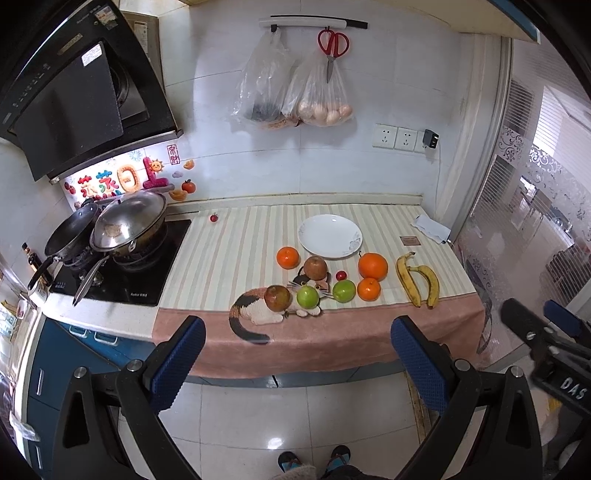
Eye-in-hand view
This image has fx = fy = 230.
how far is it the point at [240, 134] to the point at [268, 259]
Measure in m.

0.437

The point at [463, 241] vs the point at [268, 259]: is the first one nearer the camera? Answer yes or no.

no

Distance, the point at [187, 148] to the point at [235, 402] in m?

1.227

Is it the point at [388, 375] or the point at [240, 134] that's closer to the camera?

point at [240, 134]

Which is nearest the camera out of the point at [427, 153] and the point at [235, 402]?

point at [427, 153]

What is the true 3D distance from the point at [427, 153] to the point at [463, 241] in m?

0.410

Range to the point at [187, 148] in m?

0.694

